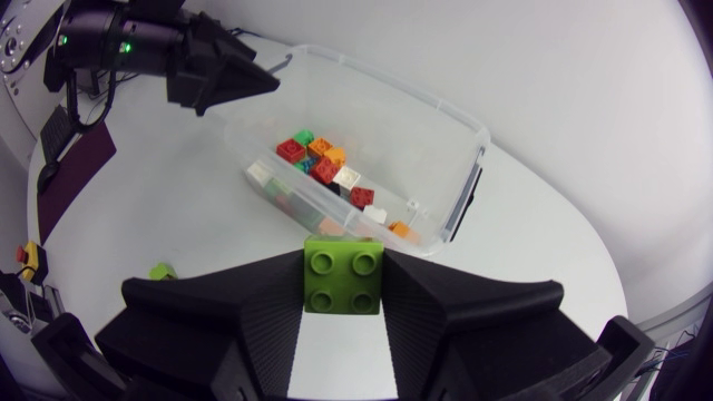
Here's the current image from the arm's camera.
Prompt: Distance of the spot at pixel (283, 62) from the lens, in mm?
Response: About 307 millimeters.

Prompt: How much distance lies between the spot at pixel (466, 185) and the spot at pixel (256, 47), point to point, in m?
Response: About 0.728 meters.

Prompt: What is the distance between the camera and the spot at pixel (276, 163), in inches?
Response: About 7.8 inches.

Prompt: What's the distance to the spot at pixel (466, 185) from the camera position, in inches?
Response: About 8.2 inches.

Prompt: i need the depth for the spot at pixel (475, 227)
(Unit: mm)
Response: About 377 millimeters.

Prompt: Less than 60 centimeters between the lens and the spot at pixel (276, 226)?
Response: Yes.

